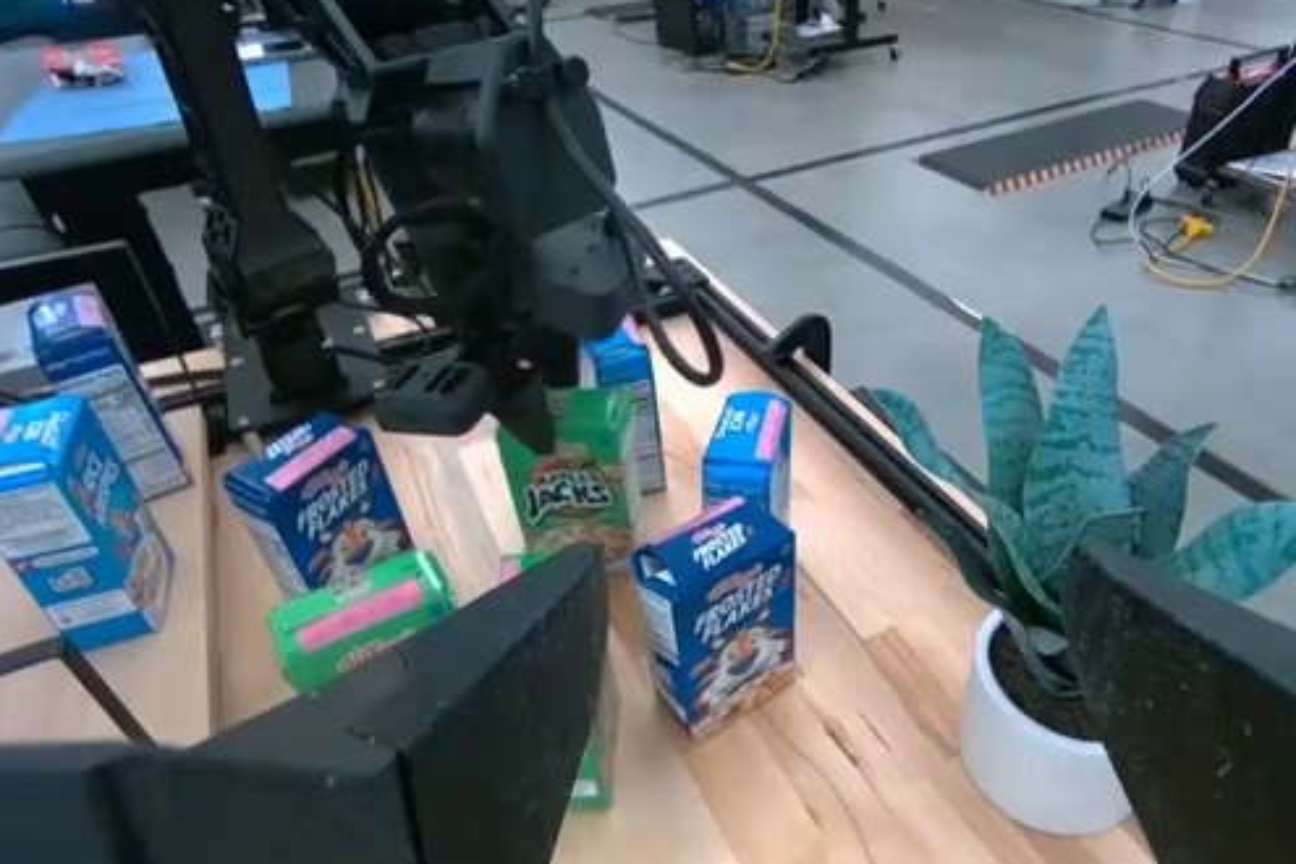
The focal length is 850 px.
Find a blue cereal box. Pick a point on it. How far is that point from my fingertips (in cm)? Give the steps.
Where the fingertips would meet: at (842, 580), depth ~ 10.9 cm
Blue cereal box: at (51, 496), depth ~ 40.7 cm
Ahead = object depth - fingertip depth = 40.7 - 10.9 = 29.8 cm
Right of the fingertips ~ -35.8 cm
Down from the fingertips ~ 1.1 cm
Straight-line distance = sqrt(ahead**2 + right**2 + down**2) = sqrt(29.8**2 + (-35.8)**2 + 1.1**2) = 46.6 cm
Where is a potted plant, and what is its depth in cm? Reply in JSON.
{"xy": [1061, 498], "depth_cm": 39.3}
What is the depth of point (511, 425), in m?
0.459
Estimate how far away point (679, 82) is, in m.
4.945
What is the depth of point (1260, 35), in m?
5.166
